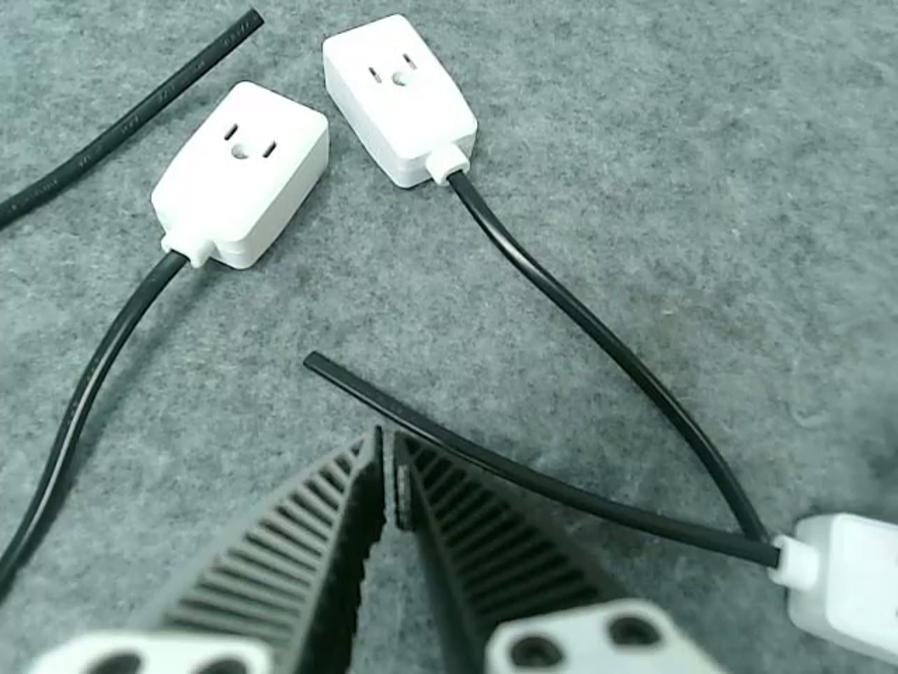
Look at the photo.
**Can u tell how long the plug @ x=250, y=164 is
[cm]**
Around 5.3 cm, longest side.

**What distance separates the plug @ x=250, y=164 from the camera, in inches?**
It's roughly 6.5 in from the lens.

